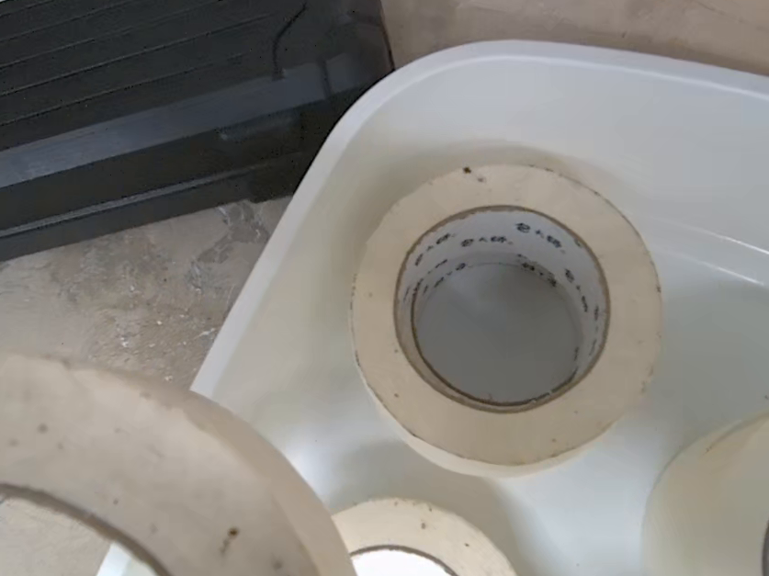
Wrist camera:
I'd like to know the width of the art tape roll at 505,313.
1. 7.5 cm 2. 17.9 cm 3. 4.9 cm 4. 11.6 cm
4
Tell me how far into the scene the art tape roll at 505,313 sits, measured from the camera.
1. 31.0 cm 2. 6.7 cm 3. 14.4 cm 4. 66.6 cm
1
